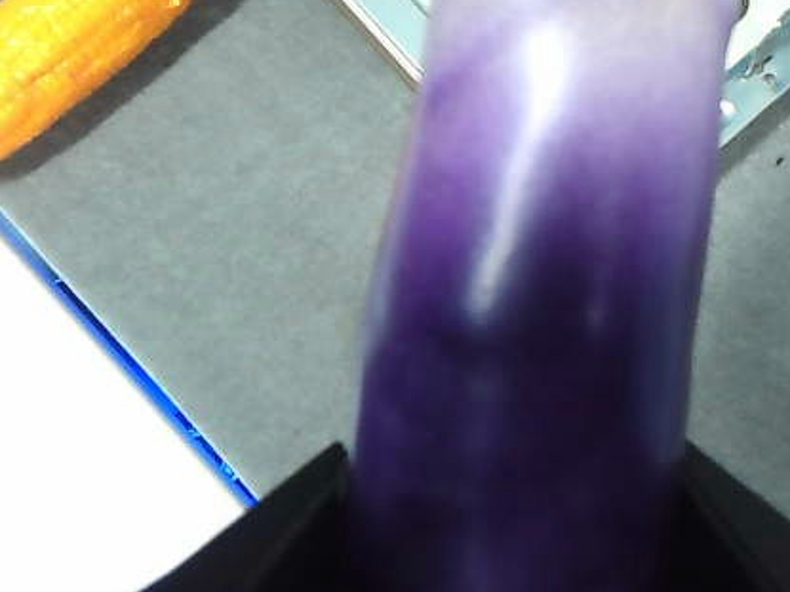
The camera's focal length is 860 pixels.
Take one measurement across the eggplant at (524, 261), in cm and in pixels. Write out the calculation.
True size ≈ 3.7 cm
Edges: (381, 248), (701, 279)
Size in the image = √((701 - 381)² + (279 - 248)²) = 321 px
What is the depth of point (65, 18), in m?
0.319
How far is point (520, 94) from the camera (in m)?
0.089
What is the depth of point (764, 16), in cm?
36.4
